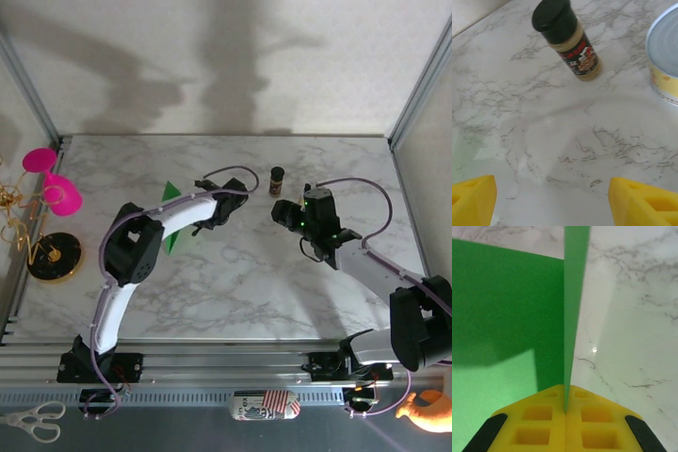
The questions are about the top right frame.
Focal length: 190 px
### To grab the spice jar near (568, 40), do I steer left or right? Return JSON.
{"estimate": "right"}

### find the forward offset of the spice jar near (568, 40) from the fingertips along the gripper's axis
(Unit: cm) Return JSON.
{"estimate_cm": 12.5}

